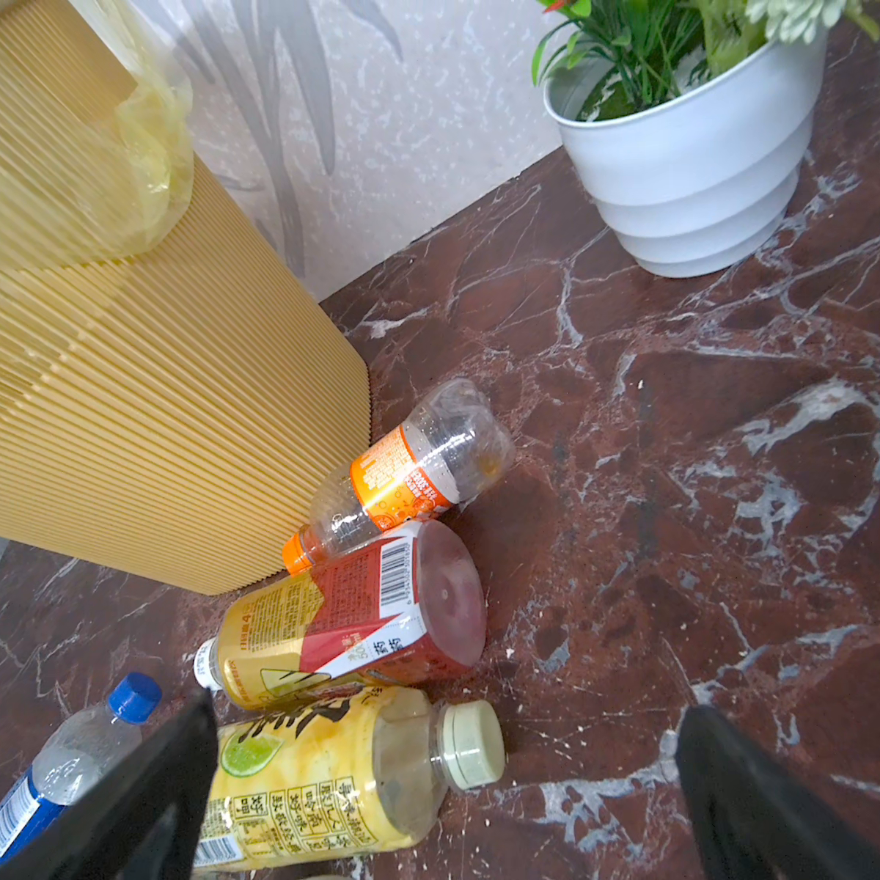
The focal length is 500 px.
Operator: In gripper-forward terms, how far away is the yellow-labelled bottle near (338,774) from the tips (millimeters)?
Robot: around 68 mm
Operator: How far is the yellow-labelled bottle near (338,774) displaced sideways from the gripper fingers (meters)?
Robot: left by 0.041 m
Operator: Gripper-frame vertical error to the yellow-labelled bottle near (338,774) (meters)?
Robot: down by 0.124 m
